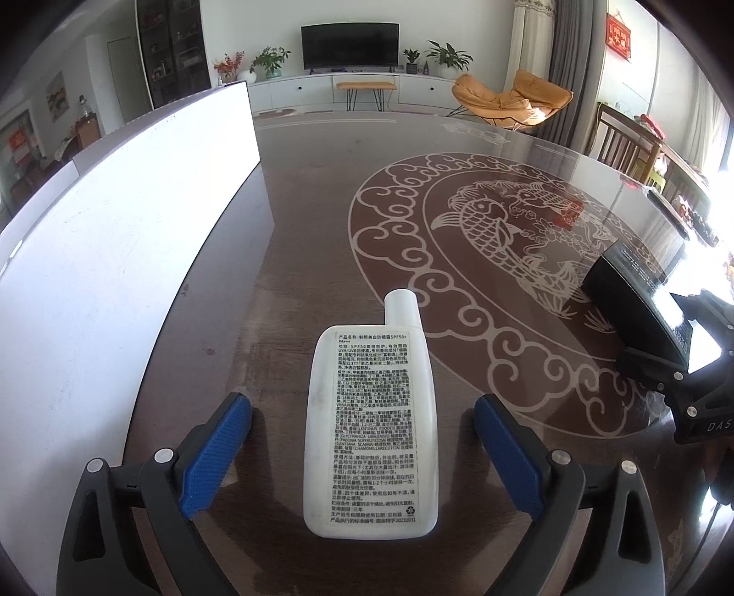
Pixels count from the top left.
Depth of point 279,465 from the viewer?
around 11.8 centimetres
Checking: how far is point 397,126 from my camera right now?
around 39.0 centimetres
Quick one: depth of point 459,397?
around 13.7 centimetres
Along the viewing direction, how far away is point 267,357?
around 15.2 centimetres
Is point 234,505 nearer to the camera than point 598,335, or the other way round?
point 234,505
